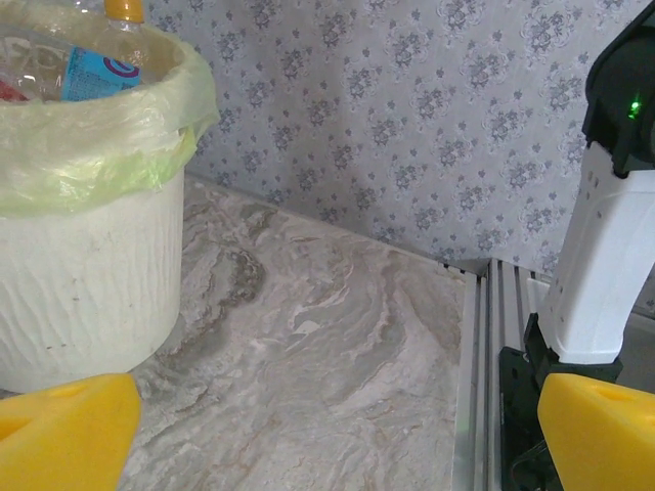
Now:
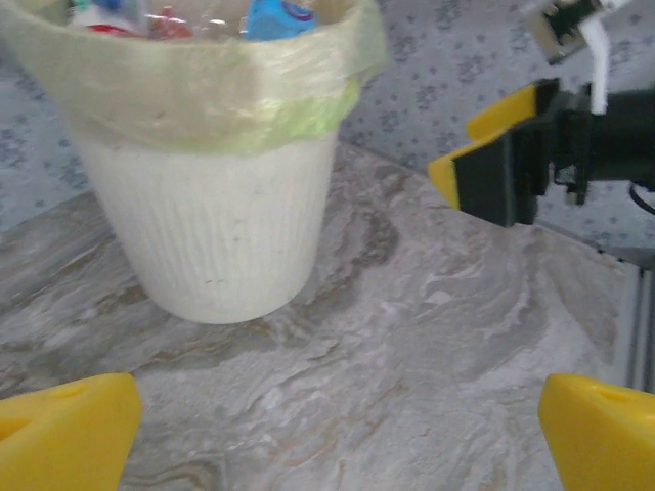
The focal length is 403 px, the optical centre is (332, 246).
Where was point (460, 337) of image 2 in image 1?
[328, 362]
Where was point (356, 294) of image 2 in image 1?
[225, 335]
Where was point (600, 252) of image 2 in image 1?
[445, 266]
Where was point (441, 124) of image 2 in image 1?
[300, 161]
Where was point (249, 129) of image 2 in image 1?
[68, 188]
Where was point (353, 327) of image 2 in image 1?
[223, 370]
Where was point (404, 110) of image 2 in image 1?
[264, 150]
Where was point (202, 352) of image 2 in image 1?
hidden
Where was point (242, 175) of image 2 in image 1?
[70, 233]
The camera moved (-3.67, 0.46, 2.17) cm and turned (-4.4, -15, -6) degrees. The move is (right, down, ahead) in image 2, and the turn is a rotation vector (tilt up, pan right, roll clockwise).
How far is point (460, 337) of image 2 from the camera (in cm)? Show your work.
In image 1: (328, 362)
Lens distortion: small
Without the rotation = (328, 362) rotated by (4.4, 15, 6) degrees = (424, 336)
Shift in x = 424 - 460 = -36 px
Pixels from centre = 424 - 332 = 92 px
Depth = (focal length * move right - pixels from centre * move ahead) / shift = (403 * (-3.67) - 92 * 2.17) / (-36) = (-1479.01 - 199.64) / (-36) = -1678.65 / (-36) = 46.6 cm
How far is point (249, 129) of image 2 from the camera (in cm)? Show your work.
In image 1: (68, 188)
Lens distortion: small
Without the rotation = (68, 188) rotated by (4.4, 15, 6) degrees = (204, 145)
Shift in x = 204 - 249 = -45 px
Pixels from centre = 204 - 332 = -128 px
Depth = (focal length * move right - pixels from centre * move ahead) / shift = (403 * (-3.67) - (-128) * 2.17) / (-45) = (-1479.01 - (-277.76)) / (-45) = -1201.25 / (-45) = 26.7 cm
